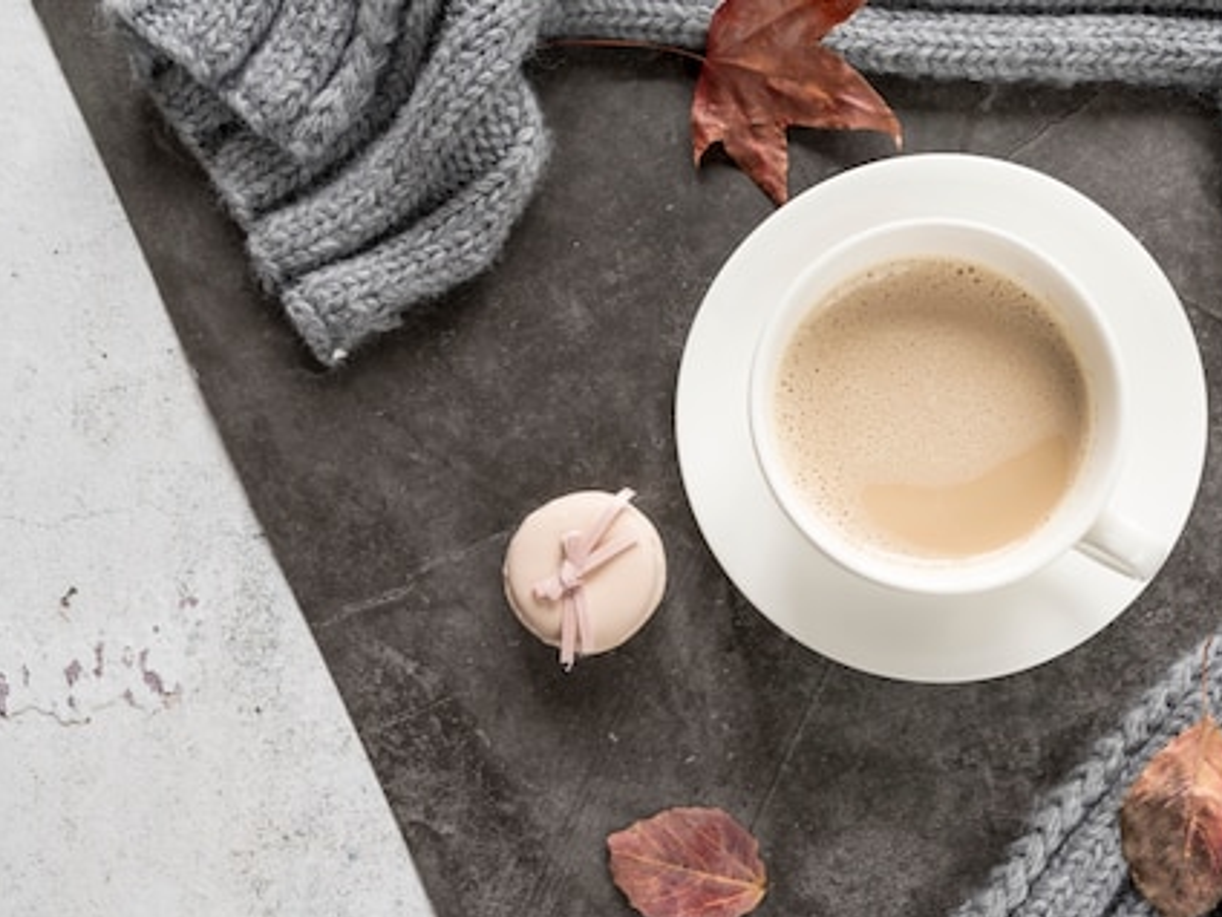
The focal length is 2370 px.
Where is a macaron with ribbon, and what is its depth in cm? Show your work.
Position in the image: (586, 572)
Endpoints: (549, 641), (629, 491)
Size in the image = sqrt((629 - 549)^2 + (641 - 491)^2) = 170 px
Actual size ≈ 4.8 cm
Distance from the camera = focal length * actual size / size in the image = 2370 * 4.8 / 170 = 66.9 cm
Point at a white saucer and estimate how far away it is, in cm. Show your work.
Position in the image: (843, 592)
Endpoints: (785, 627), (1090, 206)
Size in the image = sqrt((1090 - 785)^2 + (627 - 206)^2) = 520 px
Actual size ≈ 14.5 cm
Distance from the camera = focal length * actual size / size in the image = 2370 * 14.5 / 520 = 66.1 cm
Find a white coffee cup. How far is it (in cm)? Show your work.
Position in the image: (1090, 459)
Endpoints: (794, 281), (1151, 575)
Size in the image = sqrt((1151 - 794)^2 + (575 - 281)^2) = 462 px
Actual size ≈ 12.3 cm
Distance from the camera = focal length * actual size / size in the image = 2370 * 12.3 / 462 = 63.1 cm
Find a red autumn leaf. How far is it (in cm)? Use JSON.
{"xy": [1191, 826], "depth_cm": 66.9}
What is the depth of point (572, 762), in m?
0.690
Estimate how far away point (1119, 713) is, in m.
0.688
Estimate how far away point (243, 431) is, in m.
0.691
